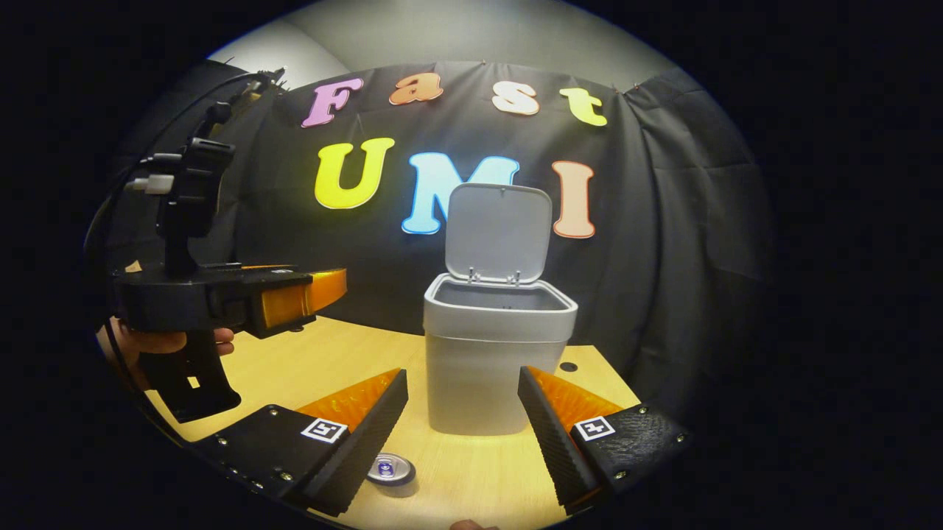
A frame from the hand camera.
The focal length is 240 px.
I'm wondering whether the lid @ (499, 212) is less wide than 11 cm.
no
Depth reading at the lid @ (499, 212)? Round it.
41 cm from the camera.
